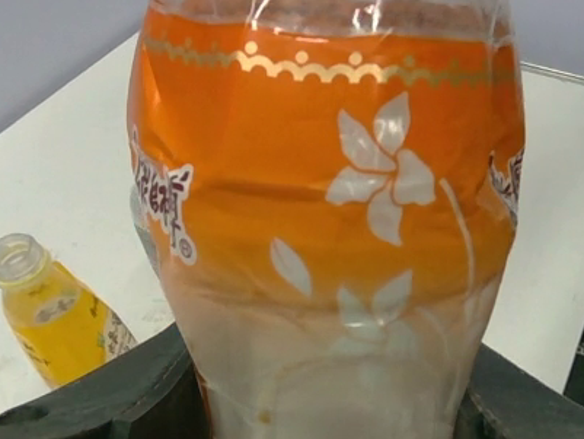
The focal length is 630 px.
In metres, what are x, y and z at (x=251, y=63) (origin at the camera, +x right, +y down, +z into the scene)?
(-0.004, -0.016, 0.065)

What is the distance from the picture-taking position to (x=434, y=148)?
6.5 centimetres

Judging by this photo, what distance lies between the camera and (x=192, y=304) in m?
0.077

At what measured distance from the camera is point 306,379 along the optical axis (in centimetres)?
7.5

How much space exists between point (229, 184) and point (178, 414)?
1.47 inches

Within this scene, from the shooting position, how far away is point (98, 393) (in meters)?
0.086

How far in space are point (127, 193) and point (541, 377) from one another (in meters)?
0.461

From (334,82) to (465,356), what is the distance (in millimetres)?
40

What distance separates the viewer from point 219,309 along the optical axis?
2.92 inches

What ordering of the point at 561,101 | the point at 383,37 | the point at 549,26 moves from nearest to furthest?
the point at 383,37 < the point at 561,101 < the point at 549,26

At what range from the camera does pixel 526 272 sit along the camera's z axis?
57.8cm

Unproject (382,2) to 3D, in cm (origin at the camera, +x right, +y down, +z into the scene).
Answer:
(0.9, -2.2, 6.5)

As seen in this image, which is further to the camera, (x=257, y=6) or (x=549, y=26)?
(x=549, y=26)

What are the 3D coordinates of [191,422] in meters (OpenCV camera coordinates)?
(-0.014, 0.029, 0.093)

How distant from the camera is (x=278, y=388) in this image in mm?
77

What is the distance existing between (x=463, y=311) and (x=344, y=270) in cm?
1.7

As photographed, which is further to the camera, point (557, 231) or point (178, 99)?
point (557, 231)

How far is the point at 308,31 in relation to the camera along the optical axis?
2.54 inches

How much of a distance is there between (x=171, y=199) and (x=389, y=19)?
0.102ft

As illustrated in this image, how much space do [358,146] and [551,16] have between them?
85.4 cm

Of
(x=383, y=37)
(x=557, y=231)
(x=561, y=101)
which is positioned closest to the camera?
(x=383, y=37)

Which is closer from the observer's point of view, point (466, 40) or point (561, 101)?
point (466, 40)

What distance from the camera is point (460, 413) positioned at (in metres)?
0.079
